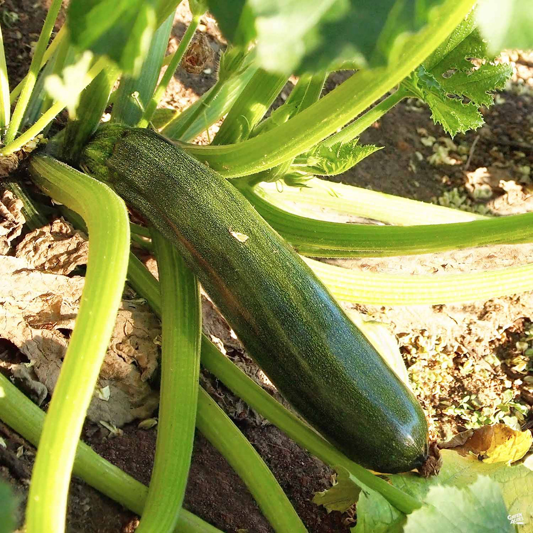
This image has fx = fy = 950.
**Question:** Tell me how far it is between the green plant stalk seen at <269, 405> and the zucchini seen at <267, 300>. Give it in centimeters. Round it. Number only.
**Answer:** 6

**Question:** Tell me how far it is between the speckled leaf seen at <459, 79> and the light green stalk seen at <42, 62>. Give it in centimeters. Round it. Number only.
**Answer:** 23

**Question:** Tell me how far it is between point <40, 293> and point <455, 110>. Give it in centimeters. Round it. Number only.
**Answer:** 24

